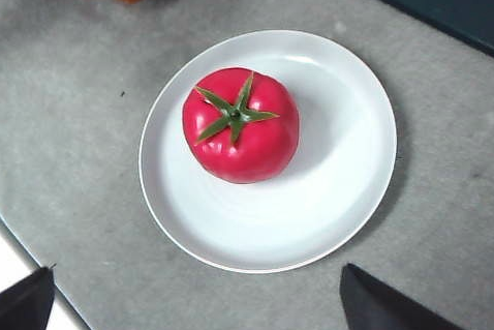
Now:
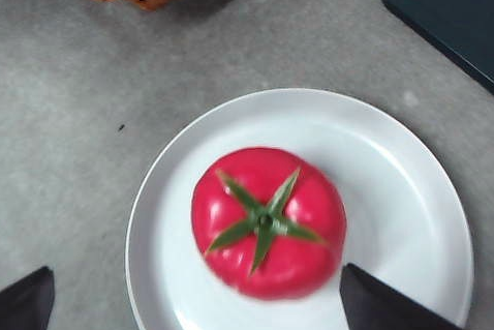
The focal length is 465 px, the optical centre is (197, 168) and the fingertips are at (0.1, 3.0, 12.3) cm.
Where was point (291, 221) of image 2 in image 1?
[253, 111]
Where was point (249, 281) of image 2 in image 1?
[230, 160]
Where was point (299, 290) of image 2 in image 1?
[271, 166]
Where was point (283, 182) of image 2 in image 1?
[243, 84]
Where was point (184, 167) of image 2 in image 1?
[176, 107]
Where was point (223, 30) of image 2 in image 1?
[192, 7]
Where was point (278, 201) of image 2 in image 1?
[242, 99]
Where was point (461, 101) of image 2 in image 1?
[378, 21]
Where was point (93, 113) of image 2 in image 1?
[98, 88]
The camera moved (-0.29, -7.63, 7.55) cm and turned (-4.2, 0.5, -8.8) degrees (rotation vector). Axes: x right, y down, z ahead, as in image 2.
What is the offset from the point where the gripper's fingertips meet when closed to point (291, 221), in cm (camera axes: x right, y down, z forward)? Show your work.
Match in image 1: (253, 111)
Lens distortion: small
Corrected for the turn = (253, 111) rotated by (4.2, -0.5, 8.8) degrees = (260, 85)
Disparity in y = 85 - 221 = -136 px
Pixels from centre = 85 - 168 = -83 px
Depth = (focal length × move down - pixels from centre × move ahead) / disparity = (465 × (-7.63) - (-83) × 7.55) / (-136) = (-3547.95 - (-626.65)) / (-136) = -2921.3 / (-136) = 21.5 cm
Right of the camera = (x - centre x) × depth / focal length = (291 - 197) × 21.5 / 465 = 4.3 cm
Down from the camera = (y - centre y) × depth / focal length = (221 - 168) × 21.5 / 465 = 2.5 cm
From the fingertips = (right, down, depth) - fingertips = (4.3, 2.5, 21.5) - (0.1, 3.0, 12.3) = (4.2, -0.5, 9.2) cm
Would the fingertips close on that exact spot? no
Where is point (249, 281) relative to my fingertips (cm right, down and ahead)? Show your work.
Match in image 1: (230, 160)
Lens distortion: small
Corrected for the turn = (230, 160) rotated by (4.2, -0.5, 8.8) degrees = (230, 131)
Disparity in y = 131 - 281 = -150 px
Pixels from centre = 131 - 168 = -37 px
Depth = (focal length × move down - pixels from centre × move ahead) / disparity = (465 × (-7.63) - (-37) × 7.55) / (-150) = (-3547.95 - (-279.35)) / (-150) = -3268.6 / (-150) = 21.8 cm
Right of the camera = (x - centre x) × depth / focal length = (249 - 197) × 21.8 / 465 = 2.4 cm
Down from the camera = (y - centre y) × depth / focal length = (281 - 168) × 21.8 / 465 = 5.3 cm
From the fingertips = (right, down, depth) - fingertips = (2.4, 5.3, 21.8) - (0.1, 3.0, 12.3) = (2.3, 2.3, 9.5) cm
Would the fingertips close on that exact spot? no
